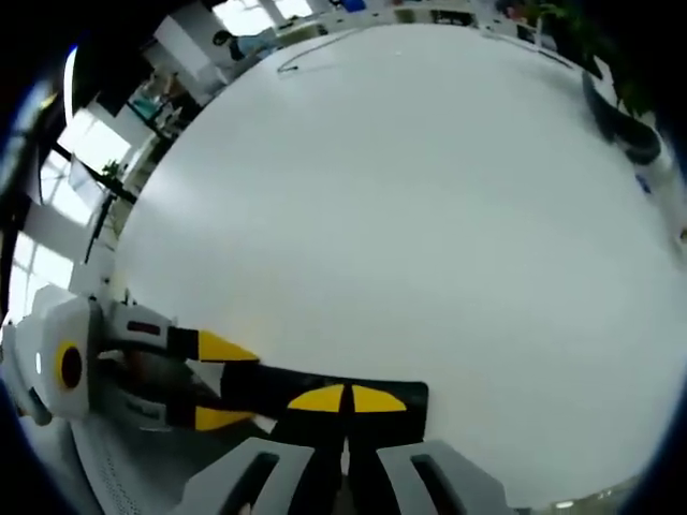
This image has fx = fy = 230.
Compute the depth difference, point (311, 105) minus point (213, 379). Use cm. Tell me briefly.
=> In this image, point (311, 105) is behind point (213, 379) by roughly 9.9cm.
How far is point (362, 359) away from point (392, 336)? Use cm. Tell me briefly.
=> Point (362, 359) and point (392, 336) are 2.5cm apart.
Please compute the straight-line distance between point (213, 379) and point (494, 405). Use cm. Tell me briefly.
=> The segment joining point (213, 379) and point (494, 405) has a length of 22.2cm.
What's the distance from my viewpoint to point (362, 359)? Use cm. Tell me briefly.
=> Point (362, 359) appears at a camera distance of 13.9cm.
